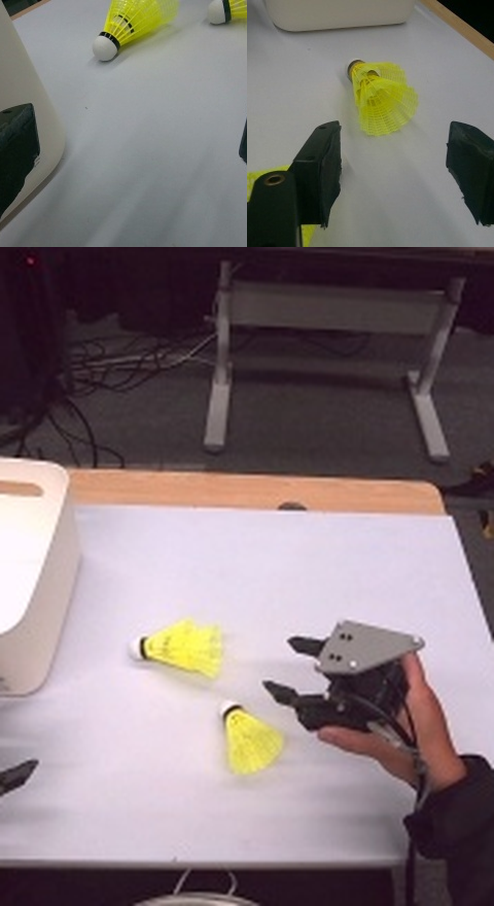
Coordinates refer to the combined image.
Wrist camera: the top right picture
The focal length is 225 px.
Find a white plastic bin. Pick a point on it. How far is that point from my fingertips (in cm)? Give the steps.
Where the fingertips would meet: at (393, 136), depth ≈ 11.2 cm
White plastic bin: at (338, 13), depth ≈ 32.9 cm
Forward = object depth - fingertip depth = 32.9 - 11.2 = 21.7 cm
Right of the fingertips ≈ -6.4 cm
Down from the fingertips ≈ -17.0 cm
Distance = √(forward² + right² + down²) = √(21.7² + (-6.4)² + (-17.0)²) = 28.3 cm
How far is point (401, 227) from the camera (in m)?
0.19
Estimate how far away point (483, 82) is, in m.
0.34
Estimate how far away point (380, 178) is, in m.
0.21
